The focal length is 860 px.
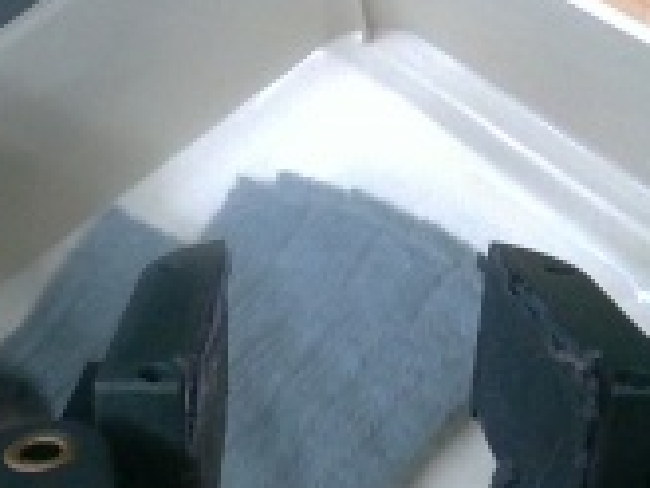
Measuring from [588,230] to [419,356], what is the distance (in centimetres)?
6.6

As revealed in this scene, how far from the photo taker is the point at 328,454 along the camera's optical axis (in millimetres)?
215

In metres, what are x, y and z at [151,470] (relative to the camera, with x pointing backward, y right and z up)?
(-0.074, -0.015, -0.020)

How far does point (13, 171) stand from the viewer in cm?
25.9

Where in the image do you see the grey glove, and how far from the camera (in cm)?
[305, 261], 24.1 cm

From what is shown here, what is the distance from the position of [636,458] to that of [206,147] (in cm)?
23.5

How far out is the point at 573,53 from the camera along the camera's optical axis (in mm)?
241

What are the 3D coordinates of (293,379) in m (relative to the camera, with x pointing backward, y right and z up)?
(-0.225, -0.009, -0.036)

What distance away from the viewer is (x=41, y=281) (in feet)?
0.908

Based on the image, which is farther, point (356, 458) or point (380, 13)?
point (380, 13)

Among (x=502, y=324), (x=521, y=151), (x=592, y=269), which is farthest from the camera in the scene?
(x=521, y=151)

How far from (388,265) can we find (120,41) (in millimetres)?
106

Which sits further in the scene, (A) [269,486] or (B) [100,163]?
(B) [100,163]

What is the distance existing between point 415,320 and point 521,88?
0.090m

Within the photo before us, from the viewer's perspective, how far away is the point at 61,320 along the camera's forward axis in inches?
10.11

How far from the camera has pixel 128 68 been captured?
0.264 m

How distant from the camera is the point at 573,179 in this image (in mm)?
257

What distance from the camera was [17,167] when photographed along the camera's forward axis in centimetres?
25.8
